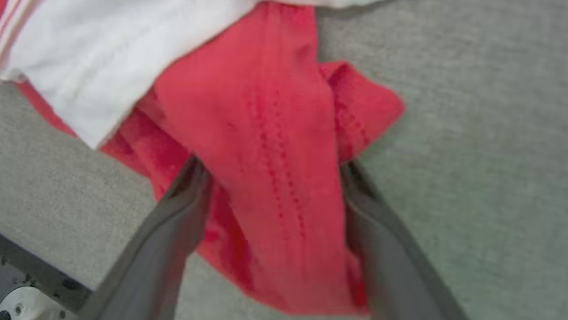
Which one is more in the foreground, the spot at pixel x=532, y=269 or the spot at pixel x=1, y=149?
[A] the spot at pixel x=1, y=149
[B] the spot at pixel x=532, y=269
[B]
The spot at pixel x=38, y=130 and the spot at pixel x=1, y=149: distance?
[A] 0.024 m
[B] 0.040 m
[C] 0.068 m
[A]
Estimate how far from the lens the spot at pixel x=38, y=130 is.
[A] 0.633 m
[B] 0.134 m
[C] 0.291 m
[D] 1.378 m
[B]
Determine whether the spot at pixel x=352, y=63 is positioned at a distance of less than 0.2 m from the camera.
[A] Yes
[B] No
[A]
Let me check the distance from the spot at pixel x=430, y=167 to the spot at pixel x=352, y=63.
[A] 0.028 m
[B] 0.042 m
[B]
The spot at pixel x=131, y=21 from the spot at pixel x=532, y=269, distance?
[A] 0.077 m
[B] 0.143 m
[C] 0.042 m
[B]
